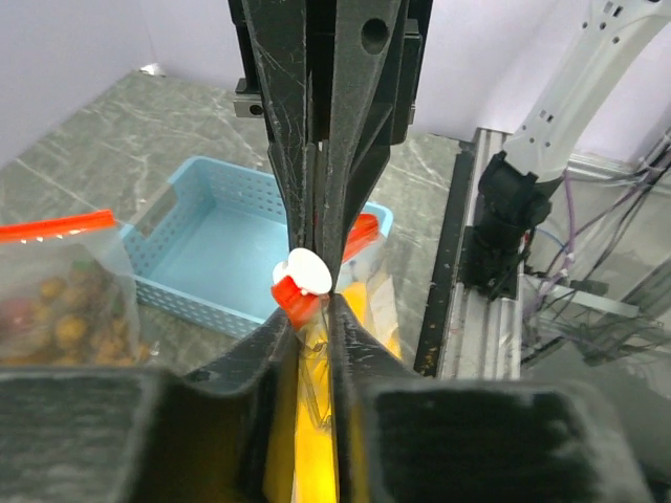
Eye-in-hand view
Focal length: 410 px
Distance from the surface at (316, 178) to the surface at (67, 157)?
Taking depth into account, the surface at (67, 157) and the surface at (316, 178) are 72.6 centimetres apart.

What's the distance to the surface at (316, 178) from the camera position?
The surface at (316, 178) lies at roughly 12.8 centimetres from the camera.

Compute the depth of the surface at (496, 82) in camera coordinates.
The camera is separated from the surface at (496, 82) by 71.9 centimetres.

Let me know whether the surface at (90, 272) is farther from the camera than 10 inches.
Yes.

